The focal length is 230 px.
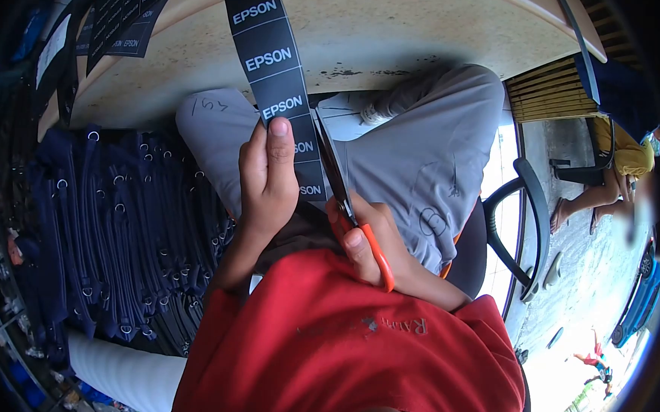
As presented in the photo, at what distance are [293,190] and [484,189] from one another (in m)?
1.037

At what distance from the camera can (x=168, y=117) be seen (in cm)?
49.9

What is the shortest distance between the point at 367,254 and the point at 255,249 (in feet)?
0.402

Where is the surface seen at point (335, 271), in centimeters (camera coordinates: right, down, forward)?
(0.7, 8.6, 29.9)

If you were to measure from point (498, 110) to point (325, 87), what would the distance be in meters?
0.486

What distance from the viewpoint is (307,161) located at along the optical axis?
19.1 centimetres

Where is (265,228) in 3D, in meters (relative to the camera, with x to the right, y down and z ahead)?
(-0.061, 0.022, 0.215)

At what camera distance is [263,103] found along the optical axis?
15.1 cm

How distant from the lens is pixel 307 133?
181 millimetres

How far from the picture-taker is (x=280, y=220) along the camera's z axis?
213mm

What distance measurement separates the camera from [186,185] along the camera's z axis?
0.540 metres

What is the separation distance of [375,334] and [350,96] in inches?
33.06

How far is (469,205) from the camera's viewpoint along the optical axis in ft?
1.110

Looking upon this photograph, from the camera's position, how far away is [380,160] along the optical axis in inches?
14.38

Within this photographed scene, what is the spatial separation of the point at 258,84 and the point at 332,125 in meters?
0.742

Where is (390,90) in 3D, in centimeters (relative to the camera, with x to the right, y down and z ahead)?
(18.6, -34.5, 62.0)

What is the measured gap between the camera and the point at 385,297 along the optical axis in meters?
0.278

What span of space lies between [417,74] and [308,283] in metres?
0.564

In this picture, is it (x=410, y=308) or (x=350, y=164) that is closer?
(x=410, y=308)
